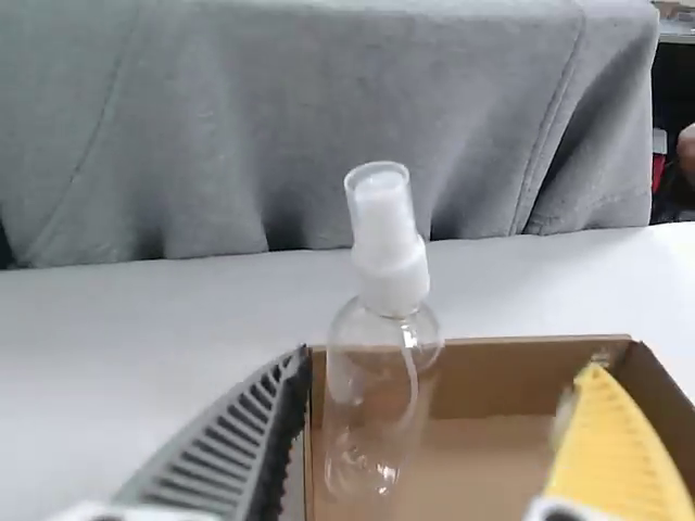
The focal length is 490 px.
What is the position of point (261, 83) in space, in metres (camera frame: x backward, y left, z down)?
(-0.269, 0.048, -0.099)

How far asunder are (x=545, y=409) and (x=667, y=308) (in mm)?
126

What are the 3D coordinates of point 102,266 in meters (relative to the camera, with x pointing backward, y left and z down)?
(-0.334, 0.167, 0.002)

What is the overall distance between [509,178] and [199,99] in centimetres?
20.4

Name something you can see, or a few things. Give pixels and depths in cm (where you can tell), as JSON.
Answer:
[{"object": "cardboard box", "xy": [500, 375], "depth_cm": 22.5}, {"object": "clear bottle", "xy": [380, 380]}]

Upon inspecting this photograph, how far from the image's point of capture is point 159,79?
257 millimetres

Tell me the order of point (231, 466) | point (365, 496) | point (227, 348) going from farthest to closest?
point (227, 348) → point (365, 496) → point (231, 466)

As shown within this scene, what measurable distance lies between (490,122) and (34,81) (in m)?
0.250

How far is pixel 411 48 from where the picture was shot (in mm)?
268

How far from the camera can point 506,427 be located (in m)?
0.234

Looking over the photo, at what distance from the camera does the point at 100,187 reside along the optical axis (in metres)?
0.293

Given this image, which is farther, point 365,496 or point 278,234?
point 278,234

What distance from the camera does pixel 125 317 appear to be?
29.5 centimetres

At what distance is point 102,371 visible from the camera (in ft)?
0.857

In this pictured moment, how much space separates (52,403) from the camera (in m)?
0.244

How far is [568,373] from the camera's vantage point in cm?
22.9

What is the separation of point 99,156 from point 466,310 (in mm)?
232

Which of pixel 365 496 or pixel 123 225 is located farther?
pixel 123 225
